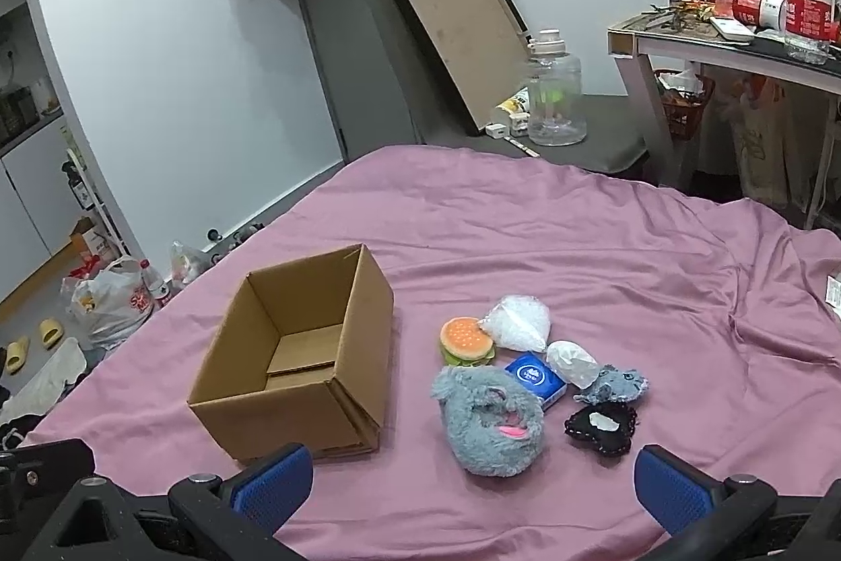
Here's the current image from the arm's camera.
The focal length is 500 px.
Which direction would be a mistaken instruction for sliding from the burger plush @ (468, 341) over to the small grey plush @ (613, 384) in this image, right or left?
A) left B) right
A)
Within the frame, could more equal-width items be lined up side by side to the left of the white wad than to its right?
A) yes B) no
A)
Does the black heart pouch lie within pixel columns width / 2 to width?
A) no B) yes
B)
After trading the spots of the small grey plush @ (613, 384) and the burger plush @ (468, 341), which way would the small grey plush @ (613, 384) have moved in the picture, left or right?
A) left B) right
A)
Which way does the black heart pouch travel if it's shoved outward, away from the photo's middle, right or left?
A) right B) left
A)
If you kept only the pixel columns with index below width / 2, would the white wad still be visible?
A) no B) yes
A)
